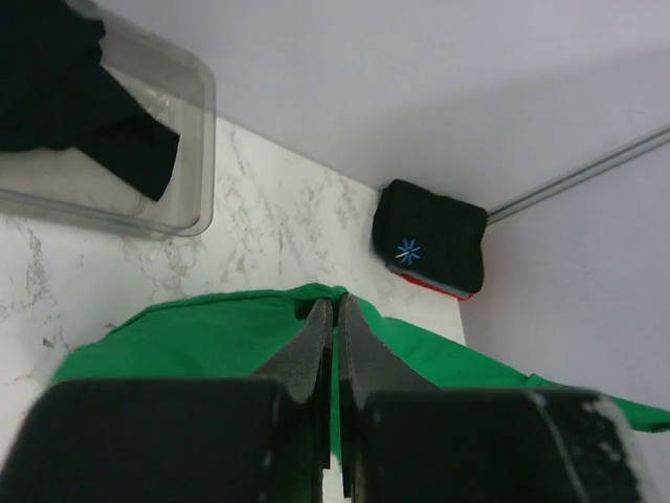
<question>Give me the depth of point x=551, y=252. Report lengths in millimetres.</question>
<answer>931 mm.</answer>
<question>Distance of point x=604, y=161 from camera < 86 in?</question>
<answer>Yes.</answer>
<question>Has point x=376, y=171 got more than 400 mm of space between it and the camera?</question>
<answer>Yes.</answer>
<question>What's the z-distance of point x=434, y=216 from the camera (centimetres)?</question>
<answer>91.3 cm.</answer>
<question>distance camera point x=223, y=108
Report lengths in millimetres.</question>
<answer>707 mm.</answer>
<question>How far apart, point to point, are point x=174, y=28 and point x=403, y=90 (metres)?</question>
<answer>0.364 m.</answer>
